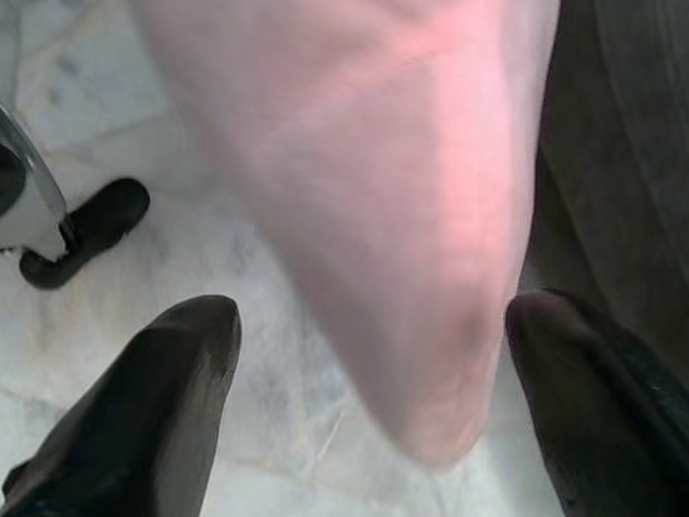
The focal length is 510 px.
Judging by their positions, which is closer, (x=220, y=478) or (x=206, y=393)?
(x=206, y=393)

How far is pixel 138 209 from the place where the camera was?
66.3 cm

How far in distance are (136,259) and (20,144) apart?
313 mm

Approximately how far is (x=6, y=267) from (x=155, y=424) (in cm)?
72.2

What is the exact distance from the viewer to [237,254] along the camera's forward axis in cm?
68.0

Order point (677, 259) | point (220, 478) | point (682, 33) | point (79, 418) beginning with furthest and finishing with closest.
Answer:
point (220, 478)
point (677, 259)
point (682, 33)
point (79, 418)

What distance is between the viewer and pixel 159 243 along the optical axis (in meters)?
0.670

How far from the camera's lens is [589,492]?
0.242 feet

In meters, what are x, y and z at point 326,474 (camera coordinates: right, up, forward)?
(-0.024, -0.281, 0.655)

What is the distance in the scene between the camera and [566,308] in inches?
3.41

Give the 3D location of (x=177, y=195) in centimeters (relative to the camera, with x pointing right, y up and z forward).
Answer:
(-22.7, 8.6, 68.3)

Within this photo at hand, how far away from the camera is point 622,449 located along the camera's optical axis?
6.6 centimetres

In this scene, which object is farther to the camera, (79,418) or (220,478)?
(220,478)

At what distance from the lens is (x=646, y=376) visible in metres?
0.067

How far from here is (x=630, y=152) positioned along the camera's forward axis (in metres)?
0.404

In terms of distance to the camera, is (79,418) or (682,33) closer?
(79,418)

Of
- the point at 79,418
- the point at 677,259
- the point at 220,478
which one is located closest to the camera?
the point at 79,418

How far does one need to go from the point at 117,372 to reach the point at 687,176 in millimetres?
424

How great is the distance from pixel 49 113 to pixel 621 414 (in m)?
0.797

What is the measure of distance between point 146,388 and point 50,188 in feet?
1.429

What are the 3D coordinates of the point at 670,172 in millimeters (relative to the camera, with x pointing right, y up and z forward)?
(245, 64, 383)

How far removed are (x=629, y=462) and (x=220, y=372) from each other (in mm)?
62

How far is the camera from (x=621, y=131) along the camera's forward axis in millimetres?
403
